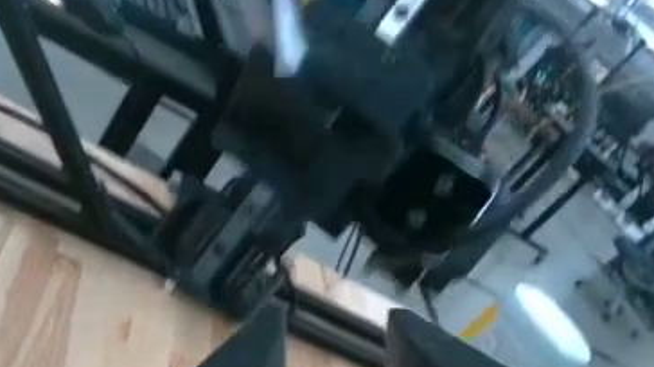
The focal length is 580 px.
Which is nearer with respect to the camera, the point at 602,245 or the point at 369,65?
the point at 369,65

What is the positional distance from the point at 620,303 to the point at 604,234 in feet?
1.919

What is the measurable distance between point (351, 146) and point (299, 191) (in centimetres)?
2.7

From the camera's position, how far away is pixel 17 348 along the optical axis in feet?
1.430

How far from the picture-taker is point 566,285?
4911 millimetres

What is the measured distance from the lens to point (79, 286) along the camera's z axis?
52.8cm

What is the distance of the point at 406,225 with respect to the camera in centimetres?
24.5

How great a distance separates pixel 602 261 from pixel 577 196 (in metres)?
0.590

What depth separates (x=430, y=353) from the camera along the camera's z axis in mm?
84

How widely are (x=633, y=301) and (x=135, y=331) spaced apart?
5254 mm

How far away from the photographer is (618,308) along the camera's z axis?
4.979 meters

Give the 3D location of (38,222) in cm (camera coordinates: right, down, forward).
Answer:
(-28.8, 3.8, 55.7)

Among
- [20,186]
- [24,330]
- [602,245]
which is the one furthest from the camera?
[602,245]

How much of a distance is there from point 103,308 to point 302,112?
1.297ft

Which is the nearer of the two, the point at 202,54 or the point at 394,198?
the point at 394,198

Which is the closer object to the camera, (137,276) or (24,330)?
(24,330)

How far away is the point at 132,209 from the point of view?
632mm

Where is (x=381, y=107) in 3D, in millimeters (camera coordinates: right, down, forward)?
(20, -28, 222)

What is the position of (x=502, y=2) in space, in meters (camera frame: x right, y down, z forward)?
(0.070, -0.072, 0.246)

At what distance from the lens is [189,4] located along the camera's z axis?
3.503 feet

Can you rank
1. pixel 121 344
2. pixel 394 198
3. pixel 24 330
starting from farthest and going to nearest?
pixel 121 344, pixel 24 330, pixel 394 198

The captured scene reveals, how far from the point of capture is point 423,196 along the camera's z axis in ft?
0.801

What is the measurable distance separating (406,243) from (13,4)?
390mm
